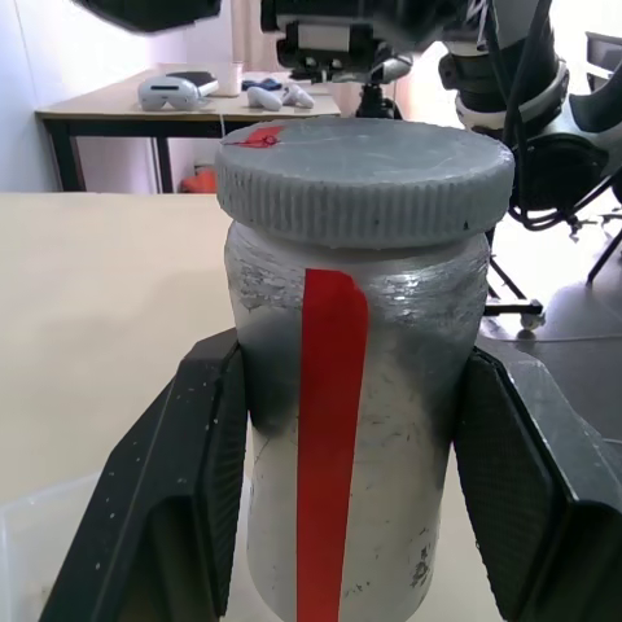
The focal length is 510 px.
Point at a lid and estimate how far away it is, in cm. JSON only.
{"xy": [364, 174], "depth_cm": 6.6}
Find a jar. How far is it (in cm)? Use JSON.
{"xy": [351, 428], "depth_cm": 7.8}
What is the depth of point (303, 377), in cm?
7.5
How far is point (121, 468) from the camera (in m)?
0.064
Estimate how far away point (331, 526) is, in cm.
8.6
